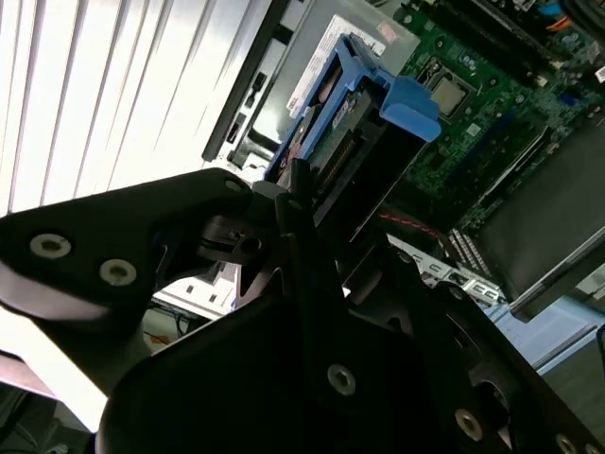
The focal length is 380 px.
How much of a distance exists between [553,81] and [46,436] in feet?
9.35

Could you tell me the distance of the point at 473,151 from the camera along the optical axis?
441mm

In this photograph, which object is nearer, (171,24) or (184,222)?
(184,222)

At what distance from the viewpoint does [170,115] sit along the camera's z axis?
0.45 m

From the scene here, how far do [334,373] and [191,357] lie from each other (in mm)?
25

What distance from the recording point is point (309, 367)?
2.59 inches

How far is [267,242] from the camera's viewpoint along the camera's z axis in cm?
11.1

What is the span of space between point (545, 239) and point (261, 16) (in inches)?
13.84

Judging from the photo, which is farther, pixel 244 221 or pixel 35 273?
pixel 244 221

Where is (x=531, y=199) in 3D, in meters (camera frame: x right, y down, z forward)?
(0.274, -0.031, 0.441)

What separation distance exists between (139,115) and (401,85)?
41.2 centimetres

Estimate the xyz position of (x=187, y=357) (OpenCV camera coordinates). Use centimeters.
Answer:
(-2.0, 2.3, 6.4)

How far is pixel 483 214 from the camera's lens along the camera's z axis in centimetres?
49.2

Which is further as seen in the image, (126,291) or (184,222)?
(184,222)

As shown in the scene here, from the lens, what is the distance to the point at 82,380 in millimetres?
63

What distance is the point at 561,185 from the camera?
0.41 m

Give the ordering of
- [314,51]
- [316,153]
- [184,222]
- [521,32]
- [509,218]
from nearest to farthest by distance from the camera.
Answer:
[184,222] → [316,153] → [314,51] → [521,32] → [509,218]

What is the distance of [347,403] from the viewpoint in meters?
0.06

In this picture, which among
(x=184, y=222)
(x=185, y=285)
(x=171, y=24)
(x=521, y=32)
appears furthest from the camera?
(x=185, y=285)

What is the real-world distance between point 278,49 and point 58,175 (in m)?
0.40

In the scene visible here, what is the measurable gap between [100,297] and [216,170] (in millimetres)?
56

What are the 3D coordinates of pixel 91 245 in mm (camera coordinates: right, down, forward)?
(-40, 4, 71)

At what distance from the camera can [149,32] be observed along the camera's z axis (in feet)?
1.32
